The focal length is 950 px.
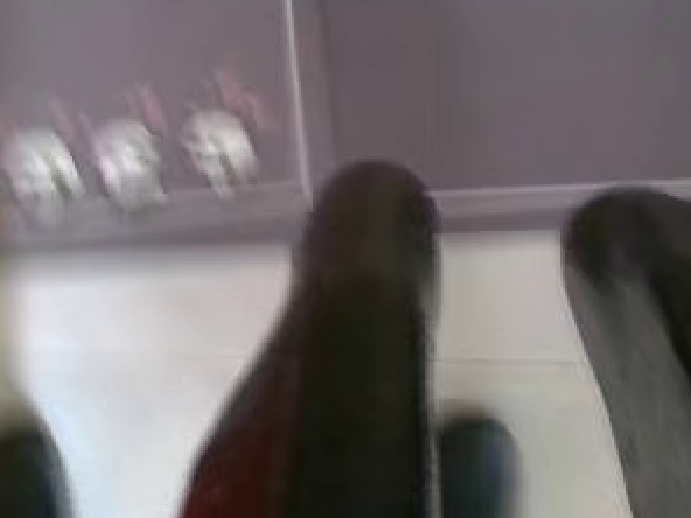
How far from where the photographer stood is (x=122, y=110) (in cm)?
68.7

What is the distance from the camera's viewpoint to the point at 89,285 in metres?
0.693

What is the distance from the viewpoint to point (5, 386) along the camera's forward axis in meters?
0.704

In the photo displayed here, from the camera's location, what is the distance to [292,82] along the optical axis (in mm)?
666

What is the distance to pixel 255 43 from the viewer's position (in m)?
0.670

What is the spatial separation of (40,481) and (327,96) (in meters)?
0.334

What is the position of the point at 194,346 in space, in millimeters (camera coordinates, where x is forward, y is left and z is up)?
(680, 105, -60)

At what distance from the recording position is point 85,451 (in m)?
0.693

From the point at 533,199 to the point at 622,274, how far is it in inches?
22.44

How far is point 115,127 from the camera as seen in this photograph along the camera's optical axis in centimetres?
68.8

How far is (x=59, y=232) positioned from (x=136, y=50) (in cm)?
14.3

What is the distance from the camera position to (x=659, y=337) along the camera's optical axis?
7.3 centimetres

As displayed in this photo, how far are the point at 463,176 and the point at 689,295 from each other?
0.581 m

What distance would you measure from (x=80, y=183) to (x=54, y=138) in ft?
0.127

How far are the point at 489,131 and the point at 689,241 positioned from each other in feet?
1.898

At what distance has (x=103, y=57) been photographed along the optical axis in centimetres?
69.0

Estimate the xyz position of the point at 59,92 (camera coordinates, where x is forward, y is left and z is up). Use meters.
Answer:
(0.696, 0.209, 0.124)

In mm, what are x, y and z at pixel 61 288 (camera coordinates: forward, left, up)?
(696, 203, -19)
